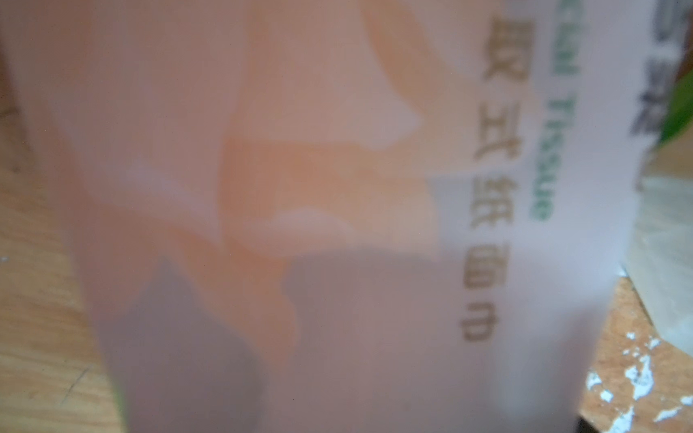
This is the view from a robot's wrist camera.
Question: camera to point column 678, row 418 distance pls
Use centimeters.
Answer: 12.3cm

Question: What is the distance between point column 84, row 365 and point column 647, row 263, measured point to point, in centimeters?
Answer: 20.7cm

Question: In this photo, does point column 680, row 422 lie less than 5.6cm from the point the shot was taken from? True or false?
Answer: False

